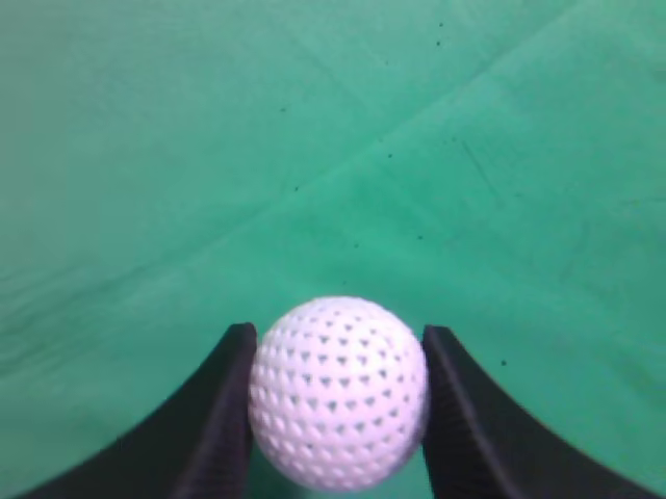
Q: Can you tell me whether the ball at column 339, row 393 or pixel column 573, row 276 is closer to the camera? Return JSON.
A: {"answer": "ball at column 339, row 393"}
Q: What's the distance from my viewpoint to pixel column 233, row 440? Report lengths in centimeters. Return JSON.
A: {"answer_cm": 8.8}
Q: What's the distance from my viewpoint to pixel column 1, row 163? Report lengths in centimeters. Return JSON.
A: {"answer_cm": 15.8}
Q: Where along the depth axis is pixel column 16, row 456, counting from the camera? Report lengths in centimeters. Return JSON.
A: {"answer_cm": 17.1}
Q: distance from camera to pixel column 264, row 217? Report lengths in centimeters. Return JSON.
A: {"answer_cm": 17.7}
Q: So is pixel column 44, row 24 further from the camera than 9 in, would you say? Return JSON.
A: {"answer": false}
